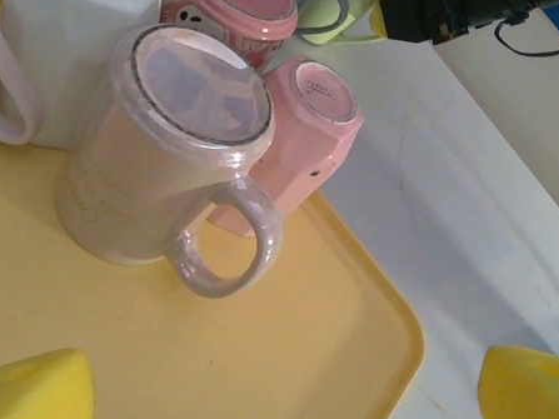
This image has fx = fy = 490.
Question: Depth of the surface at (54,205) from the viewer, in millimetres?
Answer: about 282 mm

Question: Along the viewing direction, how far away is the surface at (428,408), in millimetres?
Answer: about 368 mm

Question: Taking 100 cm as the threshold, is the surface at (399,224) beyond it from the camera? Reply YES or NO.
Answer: NO

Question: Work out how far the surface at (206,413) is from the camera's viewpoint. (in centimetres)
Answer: about 27.4 cm

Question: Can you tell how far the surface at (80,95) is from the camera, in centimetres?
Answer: about 26.3 cm

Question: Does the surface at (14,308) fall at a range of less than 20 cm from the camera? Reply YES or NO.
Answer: NO

